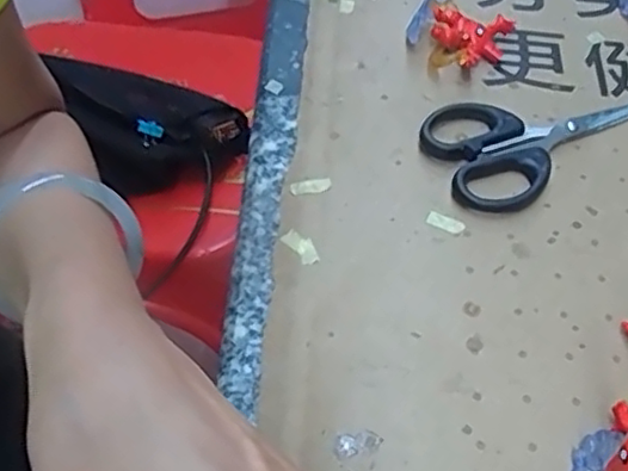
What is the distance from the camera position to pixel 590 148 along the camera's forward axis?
1.147 ft

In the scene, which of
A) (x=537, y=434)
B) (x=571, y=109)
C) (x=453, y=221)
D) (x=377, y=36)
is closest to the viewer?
(x=537, y=434)

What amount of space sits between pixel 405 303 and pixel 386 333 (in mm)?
17

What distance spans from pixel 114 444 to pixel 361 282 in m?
0.14

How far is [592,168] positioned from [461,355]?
131 millimetres

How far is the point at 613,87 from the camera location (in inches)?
14.92

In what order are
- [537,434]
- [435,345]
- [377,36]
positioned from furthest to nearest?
[377,36] > [435,345] > [537,434]

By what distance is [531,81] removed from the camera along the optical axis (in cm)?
38.2

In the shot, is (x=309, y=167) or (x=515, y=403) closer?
(x=515, y=403)

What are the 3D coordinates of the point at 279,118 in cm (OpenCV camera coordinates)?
(-1.6, -5.9, 37.1)

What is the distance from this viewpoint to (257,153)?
0.36 meters

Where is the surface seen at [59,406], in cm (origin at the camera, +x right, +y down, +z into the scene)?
(-6.6, 4.5, 19.0)

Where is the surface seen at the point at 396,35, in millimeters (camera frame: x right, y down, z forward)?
(47, -111, 402)

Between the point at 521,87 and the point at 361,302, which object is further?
the point at 521,87

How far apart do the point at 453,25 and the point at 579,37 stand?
0.08 meters

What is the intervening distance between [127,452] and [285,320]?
0.380 ft

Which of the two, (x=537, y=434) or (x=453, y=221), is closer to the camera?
(x=537, y=434)

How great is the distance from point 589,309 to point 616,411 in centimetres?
5.0

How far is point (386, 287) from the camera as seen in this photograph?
0.981 feet

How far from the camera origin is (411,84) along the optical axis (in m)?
0.38

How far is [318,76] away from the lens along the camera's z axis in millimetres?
382

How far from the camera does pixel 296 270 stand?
30.5 centimetres

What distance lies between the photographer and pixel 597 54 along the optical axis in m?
0.40
